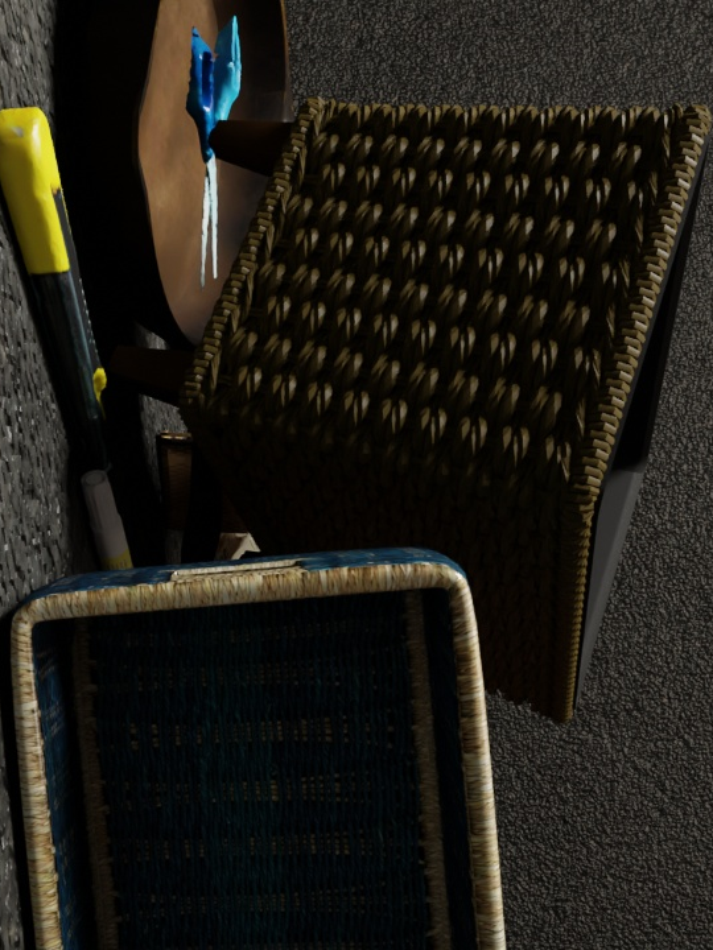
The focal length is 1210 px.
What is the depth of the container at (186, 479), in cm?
77.4
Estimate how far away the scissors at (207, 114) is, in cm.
56.3
